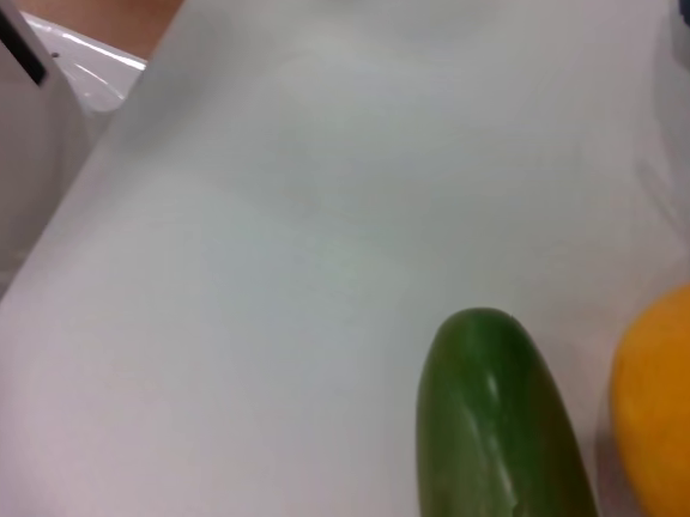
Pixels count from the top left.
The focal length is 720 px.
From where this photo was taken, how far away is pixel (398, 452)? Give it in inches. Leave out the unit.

8.9

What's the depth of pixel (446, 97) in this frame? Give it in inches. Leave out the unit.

10.1

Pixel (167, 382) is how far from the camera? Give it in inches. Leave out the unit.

9.1

